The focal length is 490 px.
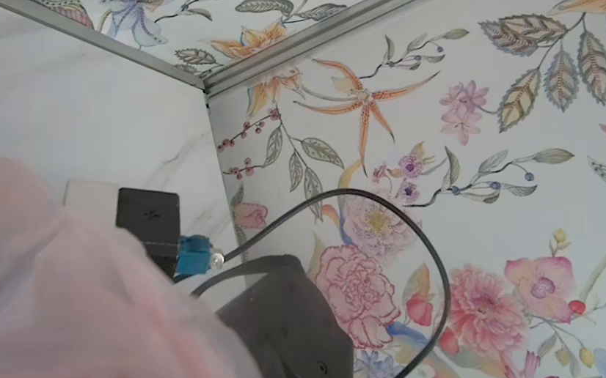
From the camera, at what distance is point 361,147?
0.878 m

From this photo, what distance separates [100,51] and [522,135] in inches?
25.17

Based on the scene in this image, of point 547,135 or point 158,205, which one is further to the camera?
point 547,135

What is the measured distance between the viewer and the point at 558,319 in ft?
2.535

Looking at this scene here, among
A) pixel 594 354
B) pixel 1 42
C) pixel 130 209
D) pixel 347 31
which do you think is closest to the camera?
pixel 130 209

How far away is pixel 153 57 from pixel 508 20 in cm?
58.9

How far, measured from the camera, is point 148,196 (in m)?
0.196

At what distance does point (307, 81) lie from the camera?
36.17 inches

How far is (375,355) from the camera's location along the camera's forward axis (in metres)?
0.858

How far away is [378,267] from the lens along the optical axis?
862 millimetres

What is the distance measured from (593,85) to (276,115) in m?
0.509

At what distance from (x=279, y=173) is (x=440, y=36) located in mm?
363

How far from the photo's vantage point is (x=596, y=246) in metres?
0.758

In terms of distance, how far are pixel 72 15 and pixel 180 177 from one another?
0.901 ft

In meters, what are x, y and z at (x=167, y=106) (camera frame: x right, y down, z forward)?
(-0.222, -0.127, 0.775)

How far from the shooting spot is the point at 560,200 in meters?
0.774

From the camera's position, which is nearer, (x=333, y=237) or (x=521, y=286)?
(x=521, y=286)

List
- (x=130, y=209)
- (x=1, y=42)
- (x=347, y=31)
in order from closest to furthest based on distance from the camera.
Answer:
(x=130, y=209) → (x=1, y=42) → (x=347, y=31)

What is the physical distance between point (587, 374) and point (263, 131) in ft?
1.949

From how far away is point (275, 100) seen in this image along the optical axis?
94.0 centimetres

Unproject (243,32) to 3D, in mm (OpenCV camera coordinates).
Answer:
(-108, -263, 848)

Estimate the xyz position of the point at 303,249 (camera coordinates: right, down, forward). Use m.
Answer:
(-0.005, 0.092, 0.909)

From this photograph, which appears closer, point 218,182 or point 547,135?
point 547,135
